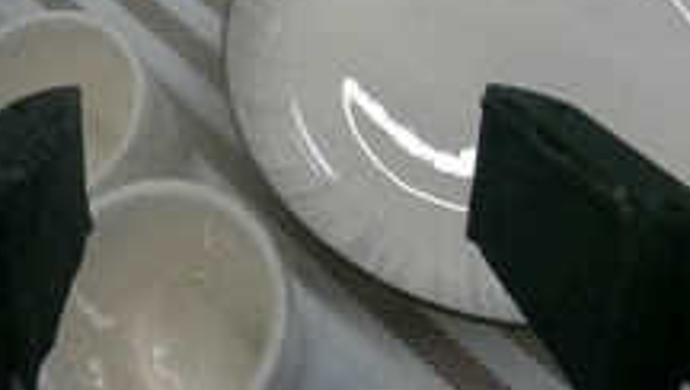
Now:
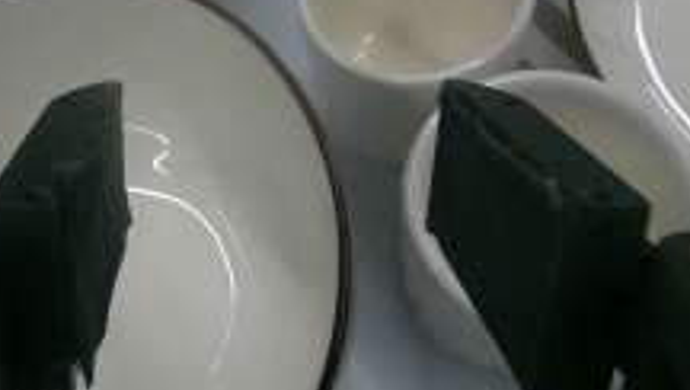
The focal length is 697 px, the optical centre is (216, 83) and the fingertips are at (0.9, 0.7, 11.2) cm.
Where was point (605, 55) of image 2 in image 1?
[259, 124]
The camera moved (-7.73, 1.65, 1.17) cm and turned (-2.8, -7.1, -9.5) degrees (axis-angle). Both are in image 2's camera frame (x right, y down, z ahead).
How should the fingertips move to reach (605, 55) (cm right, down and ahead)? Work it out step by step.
In image 1: (259, 124)
Lens distortion: small
With the camera's turn undone = (259, 124) rotated by (2.8, 7.1, 9.5) degrees = (342, 104)
Disparity in x = 342 - 605 = -263 px
Pixels from centre = 342 - 216 = 126 px
Depth = (focal length * move right - pixels from centre * move ahead) / disparity = (697 * (-7.73) - 126 * 1.17) / (-263) = (-5387.81 - 147.42) / (-263) = -5535.23 / (-263) = 21.0 cm
Right of the camera = (x - centre x) * depth / focal length = (605 - 216) * 21.0 / 697 = 11.7 cm
Down from the camera = (y - centre y) * depth / focal length = (55 - 83) * 21.0 / 697 = -0.8 cm
From the fingertips = (right, down, depth) - fingertips = (11.7, -0.8, 21.0) - (0.9, 0.7, 11.2) = (10.8, -1.5, 9.8) cm
Between the fingers? no
